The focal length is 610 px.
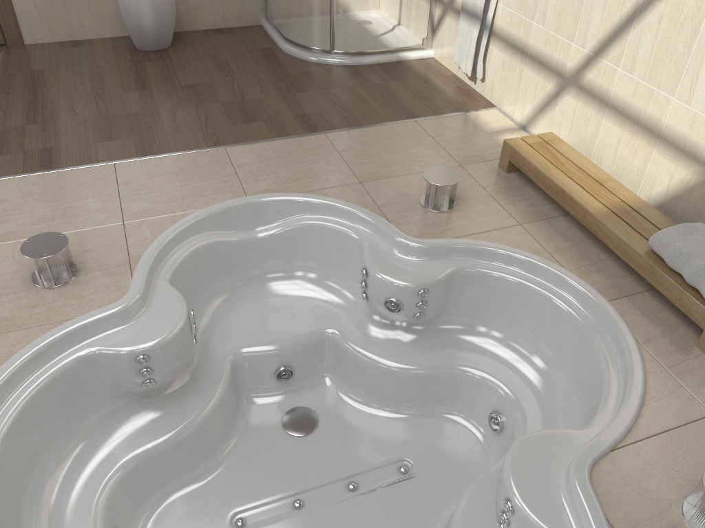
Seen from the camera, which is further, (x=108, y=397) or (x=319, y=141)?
(x=319, y=141)

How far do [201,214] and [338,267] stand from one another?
62cm

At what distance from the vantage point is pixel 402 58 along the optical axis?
12.6ft

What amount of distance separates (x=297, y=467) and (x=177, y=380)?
0.55 m

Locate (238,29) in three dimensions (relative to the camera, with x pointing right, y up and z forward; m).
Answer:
(-0.79, 1.63, 4.22)

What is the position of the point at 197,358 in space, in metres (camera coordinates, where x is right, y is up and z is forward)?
(-0.60, -0.37, 2.36)

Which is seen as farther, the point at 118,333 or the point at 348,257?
the point at 348,257

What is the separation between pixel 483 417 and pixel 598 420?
69cm

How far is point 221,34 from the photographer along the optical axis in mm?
4122

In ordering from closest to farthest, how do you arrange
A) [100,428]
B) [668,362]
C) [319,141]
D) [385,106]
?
[668,362] → [100,428] → [319,141] → [385,106]

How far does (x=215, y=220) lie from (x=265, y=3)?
2381 millimetres

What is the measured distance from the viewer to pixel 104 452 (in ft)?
6.69

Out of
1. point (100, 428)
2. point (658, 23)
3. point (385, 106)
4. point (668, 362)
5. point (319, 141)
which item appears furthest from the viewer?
point (385, 106)

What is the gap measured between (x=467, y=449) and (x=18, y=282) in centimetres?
175

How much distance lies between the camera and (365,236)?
246 centimetres

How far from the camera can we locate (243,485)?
2232 mm

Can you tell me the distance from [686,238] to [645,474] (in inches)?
34.6

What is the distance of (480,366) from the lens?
2397 mm

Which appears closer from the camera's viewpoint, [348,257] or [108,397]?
[108,397]

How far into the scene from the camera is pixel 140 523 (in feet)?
6.88

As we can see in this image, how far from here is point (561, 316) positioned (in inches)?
86.7

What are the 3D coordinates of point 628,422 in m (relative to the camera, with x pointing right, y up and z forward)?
(0.77, -0.44, 1.70)

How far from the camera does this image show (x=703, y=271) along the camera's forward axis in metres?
1.93
